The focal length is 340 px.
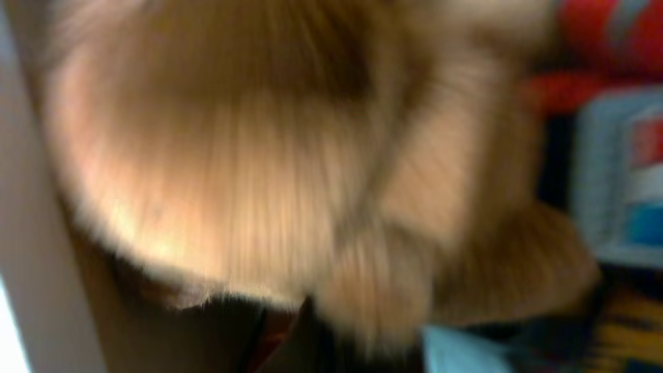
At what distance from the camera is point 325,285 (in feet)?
0.23
